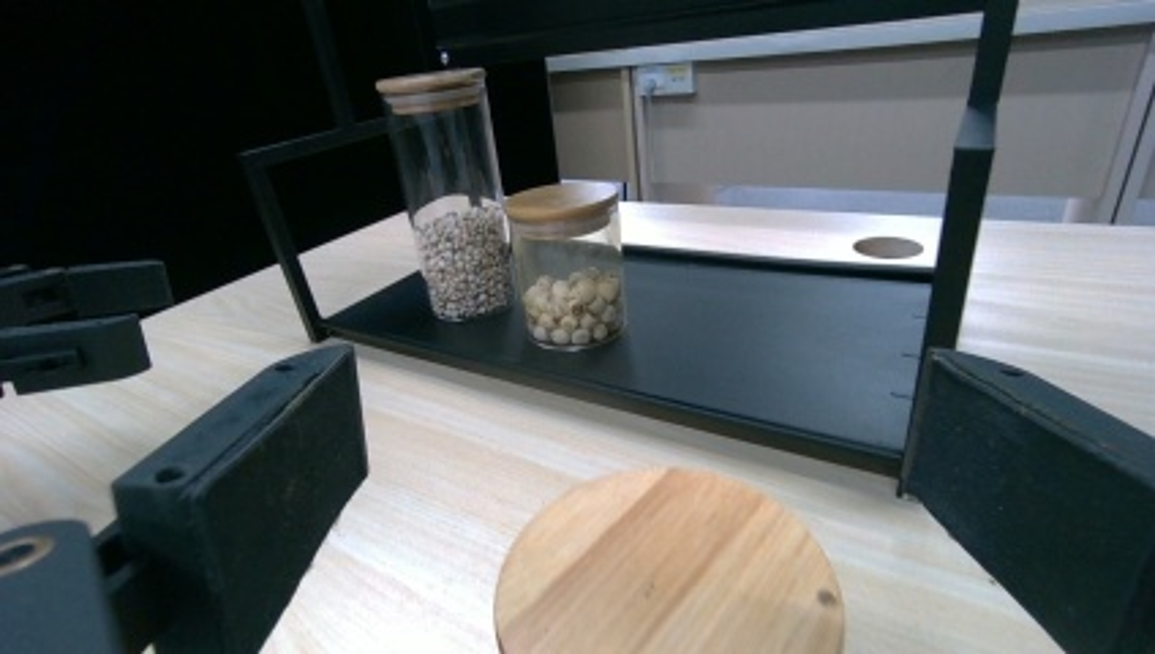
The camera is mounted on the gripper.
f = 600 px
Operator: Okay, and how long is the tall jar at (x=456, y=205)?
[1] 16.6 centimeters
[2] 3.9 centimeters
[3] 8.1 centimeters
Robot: 1
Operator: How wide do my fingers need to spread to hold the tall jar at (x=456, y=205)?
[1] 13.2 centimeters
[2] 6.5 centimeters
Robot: 2
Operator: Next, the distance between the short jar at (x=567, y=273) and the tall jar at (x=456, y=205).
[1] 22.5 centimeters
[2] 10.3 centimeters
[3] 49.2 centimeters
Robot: 2
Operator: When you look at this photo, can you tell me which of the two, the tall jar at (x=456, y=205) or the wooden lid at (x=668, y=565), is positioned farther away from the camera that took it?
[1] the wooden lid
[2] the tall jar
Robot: 2
